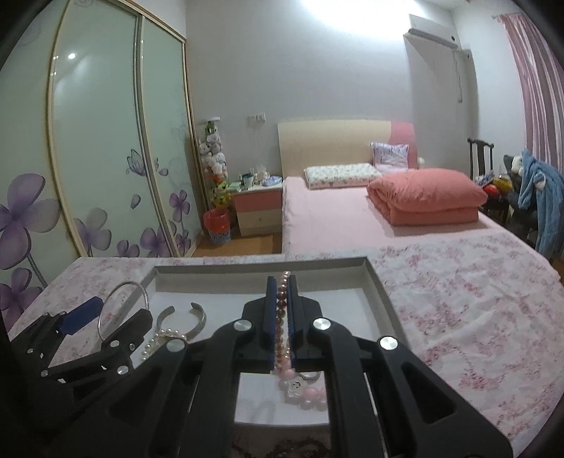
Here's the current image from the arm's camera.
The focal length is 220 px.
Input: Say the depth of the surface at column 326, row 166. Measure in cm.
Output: The surface at column 326, row 166 sits 195.6 cm from the camera.
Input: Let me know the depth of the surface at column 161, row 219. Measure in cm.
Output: From where the picture was taken, the surface at column 161, row 219 is about 146.8 cm away.
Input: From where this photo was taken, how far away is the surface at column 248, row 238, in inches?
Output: The surface at column 248, row 238 lies at roughly 81.5 in from the camera.
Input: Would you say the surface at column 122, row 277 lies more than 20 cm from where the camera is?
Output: Yes
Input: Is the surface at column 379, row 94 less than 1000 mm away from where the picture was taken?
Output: No
